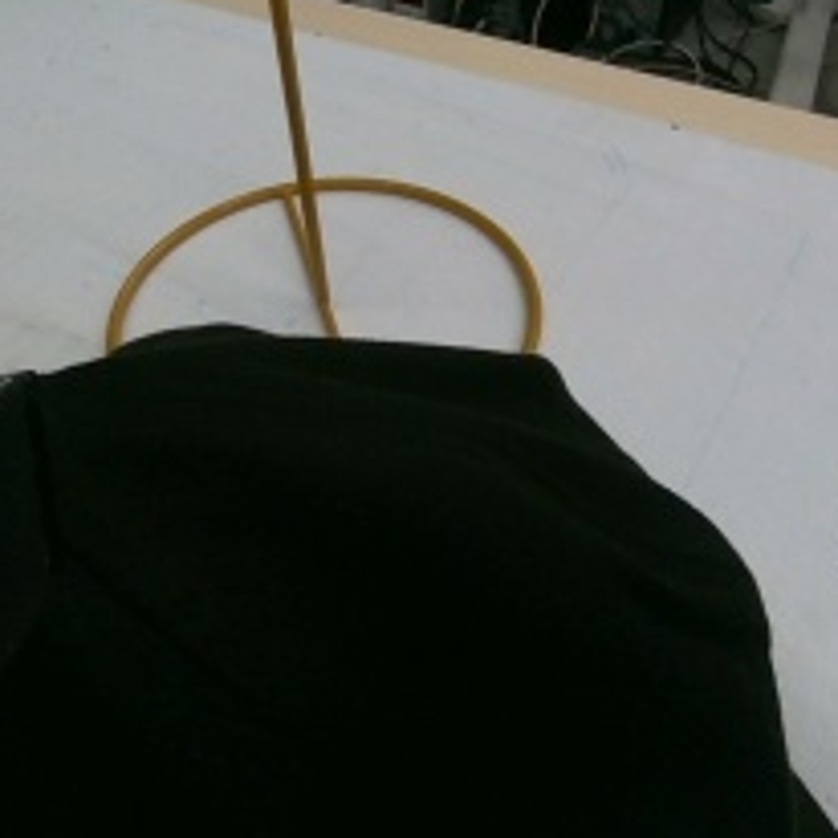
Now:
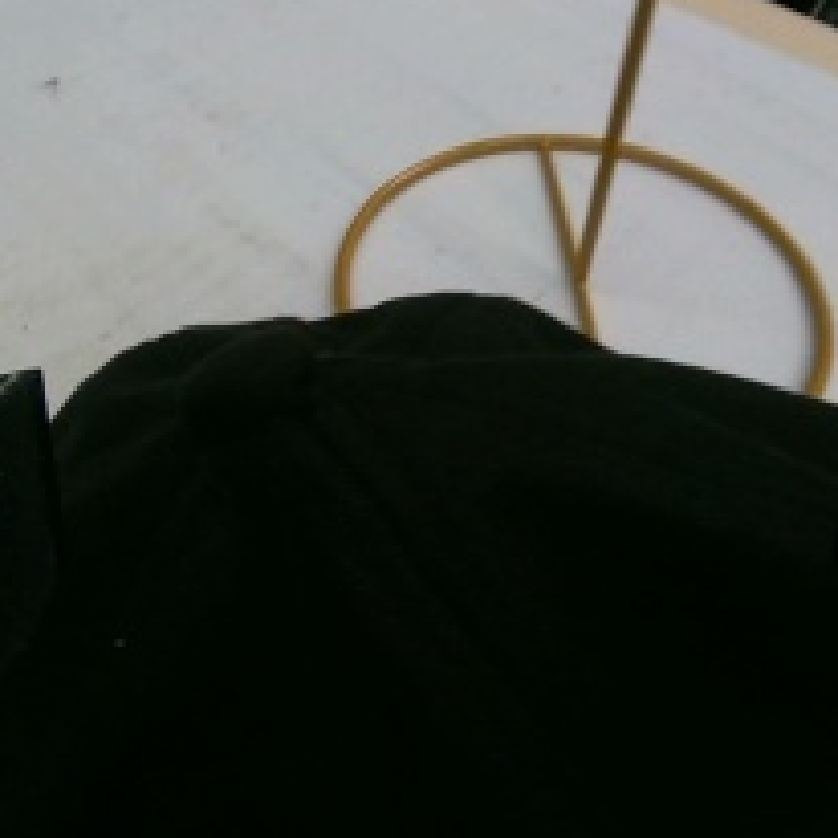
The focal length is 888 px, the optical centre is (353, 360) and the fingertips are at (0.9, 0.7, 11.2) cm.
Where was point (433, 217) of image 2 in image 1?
[193, 274]
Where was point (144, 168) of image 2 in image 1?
out of view
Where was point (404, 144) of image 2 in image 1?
[163, 216]
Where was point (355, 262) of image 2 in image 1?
[126, 327]
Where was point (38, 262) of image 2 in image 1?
out of view
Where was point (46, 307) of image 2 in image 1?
out of view
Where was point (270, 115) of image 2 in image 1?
[39, 214]
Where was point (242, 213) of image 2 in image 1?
[19, 305]
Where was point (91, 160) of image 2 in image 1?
out of view
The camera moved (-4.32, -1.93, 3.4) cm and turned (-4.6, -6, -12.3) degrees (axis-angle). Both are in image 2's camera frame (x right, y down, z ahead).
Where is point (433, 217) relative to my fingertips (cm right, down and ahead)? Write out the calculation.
Match in image 1: (193, 274)
Lens distortion: small
With the camera's turn undone = (193, 274) rotated by (4.6, 6, 12.3) degrees = (315, 181)
Parallax in x = 315 - 433 = -118 px
Pixels from centre = 315 - 353 = -38 px
Depth = (focal length · move right - pixels from centre · move ahead) / parallax = (888 · (-4.32) - (-38) · 3.4) / (-118) = (-3836.16 - (-129.2)) / (-118) = -3706.96 / (-118) = 31.4 cm
Right of the camera = (x - centre x) · depth / focal length = (433 - 353) · 31.4 / 888 = 2.8 cm
Down from the camera = (y - centre y) · depth / focal length = (217 - 360) · 31.4 / 888 = -5.1 cm
From the fingertips = (right, down, depth) - fingertips = (2.8, -5.1, 31.4) - (0.9, 0.7, 11.2) = (1.9, -5.8, 20.2) cm
Would the fingertips close on that exact spot? no
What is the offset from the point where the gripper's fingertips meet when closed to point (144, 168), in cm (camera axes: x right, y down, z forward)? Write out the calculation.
Match in image 1: out of view, so can't triangulate
Depth ≈ 33.6 cm
Right of the camera = (x - centre x) · depth / focal length = (144 - 353) · 33.6 / 888 = -7.9 cm
Down from the camera = (y - centre y) · depth / focal length = (168 - 360) · 33.6 / 888 = -7.3 cm
From the fingertips = (right, down, depth) - fingertips = (-7.9, -7.3, 33.6) - (0.9, 0.7, 11.2) = (-8.8, -8.0, 22.4) cm
Would the fingertips close on that exact spot? no
